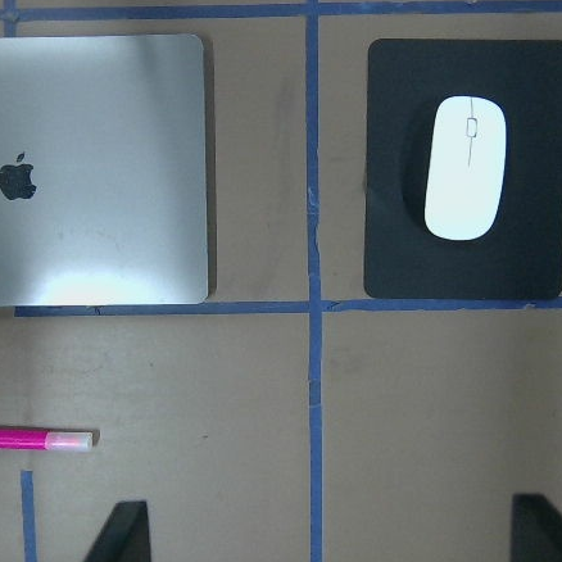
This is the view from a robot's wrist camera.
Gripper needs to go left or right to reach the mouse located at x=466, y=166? right
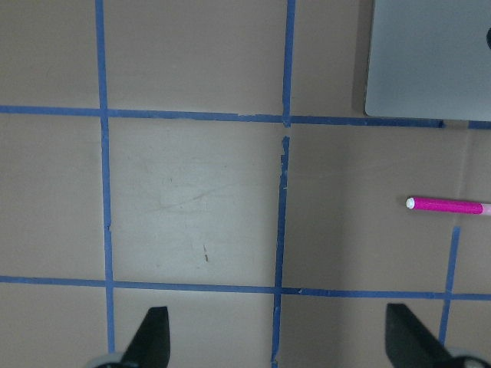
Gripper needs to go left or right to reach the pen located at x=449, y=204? right
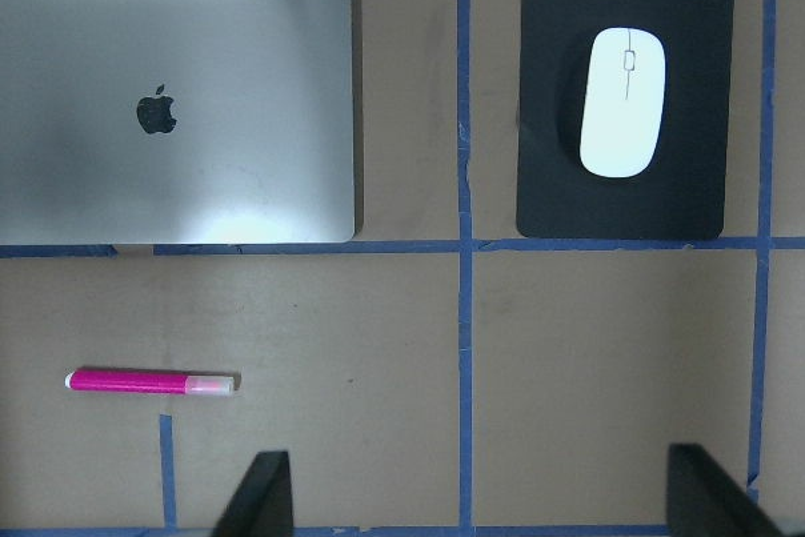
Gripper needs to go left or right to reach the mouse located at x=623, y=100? right
